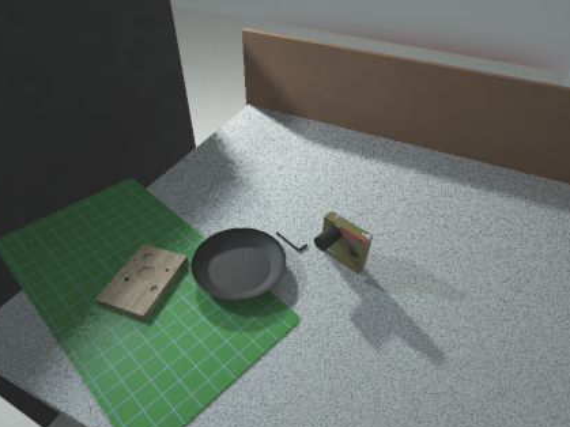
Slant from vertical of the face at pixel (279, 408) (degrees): 90
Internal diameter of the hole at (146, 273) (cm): 4
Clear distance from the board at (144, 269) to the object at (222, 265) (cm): 2
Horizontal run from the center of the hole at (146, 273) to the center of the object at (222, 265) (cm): 19
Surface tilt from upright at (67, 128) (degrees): 0
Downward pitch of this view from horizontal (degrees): 42
